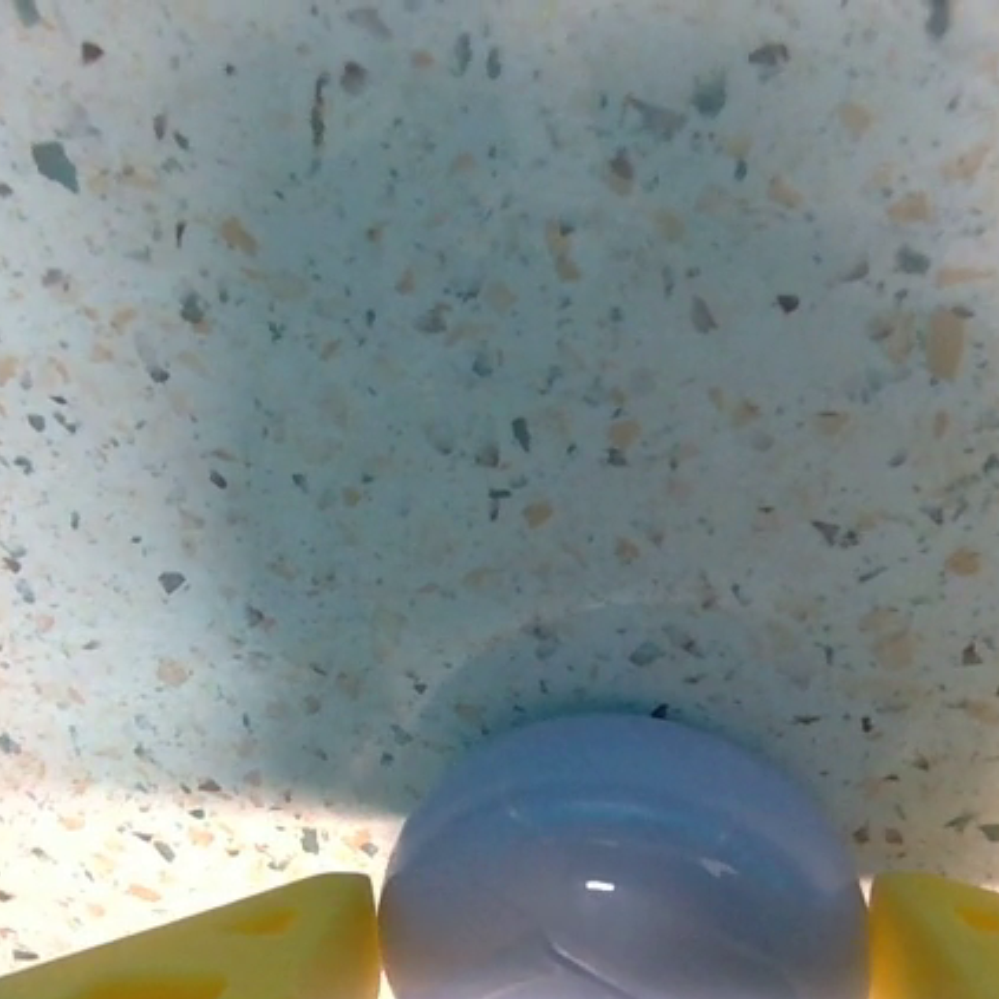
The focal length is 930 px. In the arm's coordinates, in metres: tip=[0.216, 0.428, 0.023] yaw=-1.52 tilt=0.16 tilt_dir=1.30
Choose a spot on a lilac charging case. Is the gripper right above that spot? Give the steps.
Lilac charging case: pixel (627, 924)
Spot straight below the gripper: (621, 919)
Gap right in the image ≈ 0.001 m
Gap up in the image ≈ 0.007 m
Image right, in the arm's axes = (cos(yaw), sin(yaw)) = (cos(-1.52), sin(-1.52)) = (0.051, -0.999)
Image up, in the arm's axes = (-sin(yaw), cos(yaw)) = (0.999, 0.051)
Move = gap right × image right + gap up × image up = 0.001 × (0.051, -0.999) + 0.007 × (0.999, 0.051) = (0.007, -0.001) m
Target = tip + move = (0.216, 0.428) + (0.007, -0.001) = (0.223, 0.427) m
Distance to move = √(0.007² + (-0.001)²) = 0.007 m
Lined up (within 0.02 m)? 0.007 < 0.02, so yes
